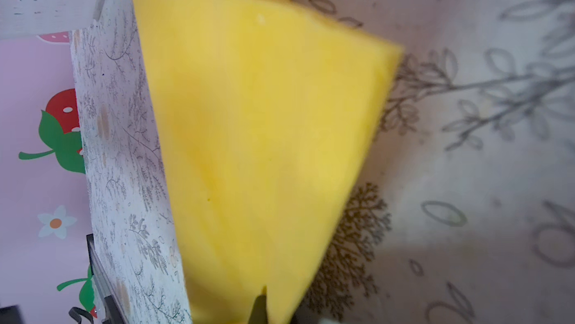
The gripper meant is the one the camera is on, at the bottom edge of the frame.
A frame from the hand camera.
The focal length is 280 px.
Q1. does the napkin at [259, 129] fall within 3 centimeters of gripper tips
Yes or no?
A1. No

